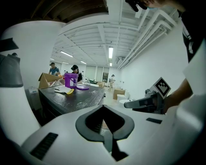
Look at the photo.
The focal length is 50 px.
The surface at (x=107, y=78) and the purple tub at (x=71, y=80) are 4.40 m apart.
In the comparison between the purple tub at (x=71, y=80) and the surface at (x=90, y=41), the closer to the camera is the purple tub at (x=71, y=80).
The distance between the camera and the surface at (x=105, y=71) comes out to 4.76 m.
